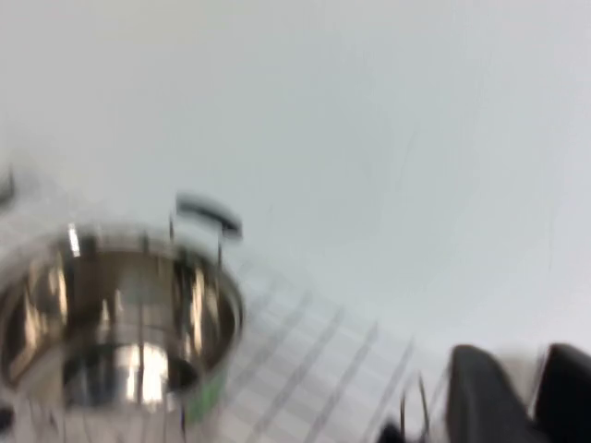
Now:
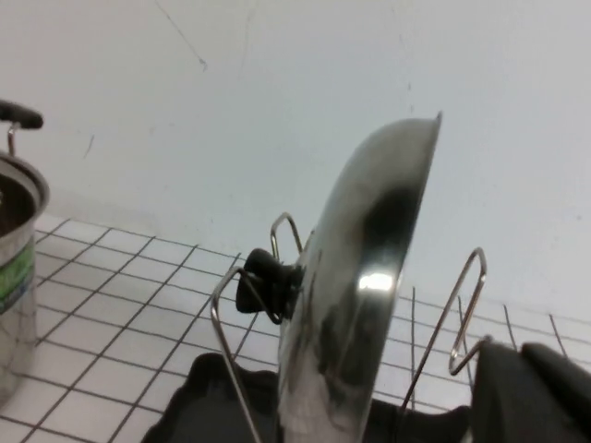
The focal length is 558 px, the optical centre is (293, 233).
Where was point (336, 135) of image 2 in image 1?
[490, 230]
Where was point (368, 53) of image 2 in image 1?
[532, 175]
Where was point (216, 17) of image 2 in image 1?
[400, 124]
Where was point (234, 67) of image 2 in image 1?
[408, 164]
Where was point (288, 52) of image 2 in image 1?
[458, 161]
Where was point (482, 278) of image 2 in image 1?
out of view
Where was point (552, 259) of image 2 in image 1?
out of view
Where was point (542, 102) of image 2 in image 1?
out of view
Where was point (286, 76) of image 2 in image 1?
[453, 178]
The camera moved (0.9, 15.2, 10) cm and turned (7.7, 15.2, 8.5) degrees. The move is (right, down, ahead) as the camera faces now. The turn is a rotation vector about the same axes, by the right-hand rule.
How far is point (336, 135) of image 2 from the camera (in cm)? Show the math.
In image 1: (490, 230)
Lens distortion: small
With the camera's turn undone = (490, 230) rotated by (-7.7, -15.2, -8.5) degrees = (338, 287)
Disparity in y = 287 - 135 = 152 px
Pixels from centre = 287 - 233 = 54 px
Depth = (focal length * move down - pixels from centre * move ahead) / disparity = (558 * 15.2 - 54 * 10) / 152 = (8481.6 - 540) / 152 = 7941.6 / 152 = 52.2 cm
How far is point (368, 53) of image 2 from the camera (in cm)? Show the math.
In image 1: (532, 175)
Lens distortion: small
With the camera's turn undone = (532, 175) rotated by (-7.7, -15.2, -8.5) degrees = (366, 230)
Disparity in y = 230 - 53 = 177 px
Pixels from centre = 230 - 233 = -3 px
Depth = (focal length * move down - pixels from centre * move ahead) / disparity = (558 * 15.2 - (-3) * 10) / 177 = (8481.6 - (-30)) / 177 = 8511.6 / 177 = 48.1 cm
